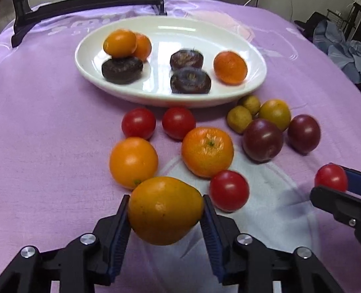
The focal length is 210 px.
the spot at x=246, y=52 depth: 0.280 metres
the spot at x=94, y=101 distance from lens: 0.207 metres
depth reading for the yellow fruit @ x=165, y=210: 0.089 metres
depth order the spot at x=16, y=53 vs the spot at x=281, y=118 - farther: the spot at x=16, y=53
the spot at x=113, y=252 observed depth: 0.072 metres
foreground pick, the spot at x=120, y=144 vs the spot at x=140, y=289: the spot at x=140, y=289
